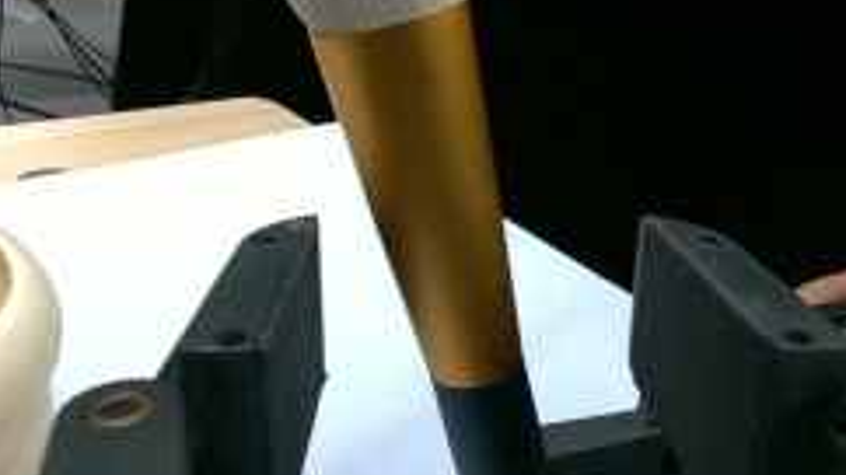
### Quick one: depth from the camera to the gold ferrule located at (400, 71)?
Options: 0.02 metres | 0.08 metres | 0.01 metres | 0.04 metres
0.08 metres

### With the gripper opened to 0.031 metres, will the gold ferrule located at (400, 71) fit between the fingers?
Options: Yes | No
Yes

